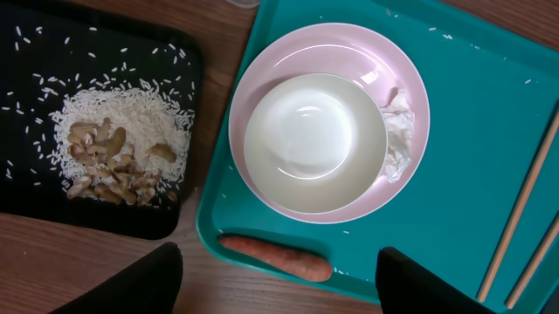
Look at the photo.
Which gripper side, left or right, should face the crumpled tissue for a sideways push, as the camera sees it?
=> right
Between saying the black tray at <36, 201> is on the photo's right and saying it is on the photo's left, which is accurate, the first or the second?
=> the second
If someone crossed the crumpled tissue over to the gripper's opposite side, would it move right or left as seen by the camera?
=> left
